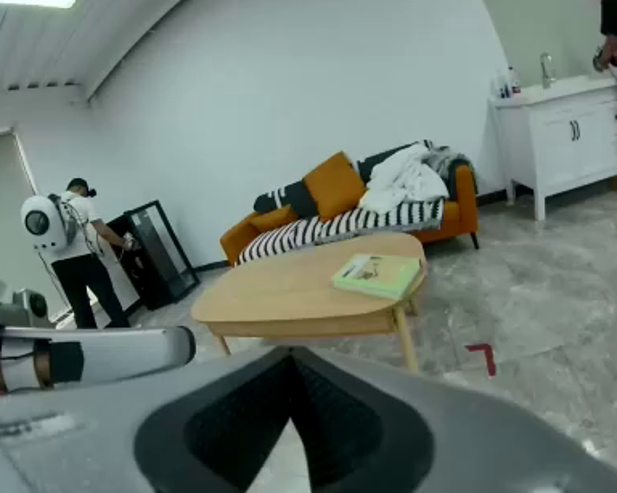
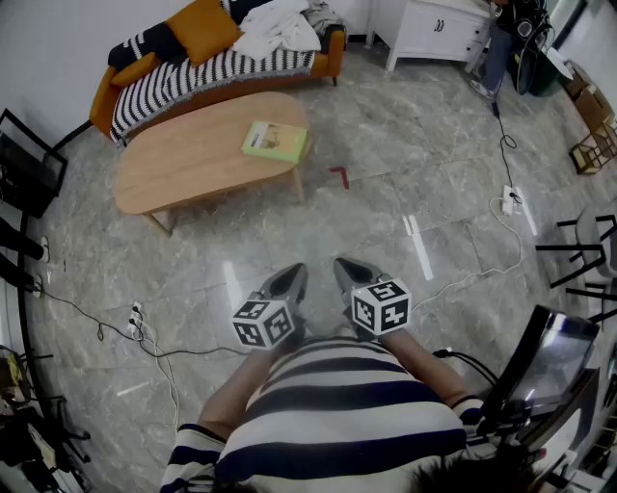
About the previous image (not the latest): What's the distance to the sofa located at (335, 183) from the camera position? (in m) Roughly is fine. 1.7 m
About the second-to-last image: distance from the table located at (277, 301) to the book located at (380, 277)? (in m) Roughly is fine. 0.4 m
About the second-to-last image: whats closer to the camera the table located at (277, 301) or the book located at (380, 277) the book
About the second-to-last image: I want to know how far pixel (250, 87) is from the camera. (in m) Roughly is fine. 1.8 m
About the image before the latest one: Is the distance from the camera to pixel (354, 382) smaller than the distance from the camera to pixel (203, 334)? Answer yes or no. yes
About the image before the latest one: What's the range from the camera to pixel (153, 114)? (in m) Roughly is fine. 2.1 m
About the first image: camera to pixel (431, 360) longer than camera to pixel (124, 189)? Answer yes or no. no
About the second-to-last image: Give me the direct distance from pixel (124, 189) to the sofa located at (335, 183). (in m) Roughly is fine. 2.7 m
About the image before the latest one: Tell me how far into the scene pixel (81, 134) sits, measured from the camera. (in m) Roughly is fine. 2.1 m
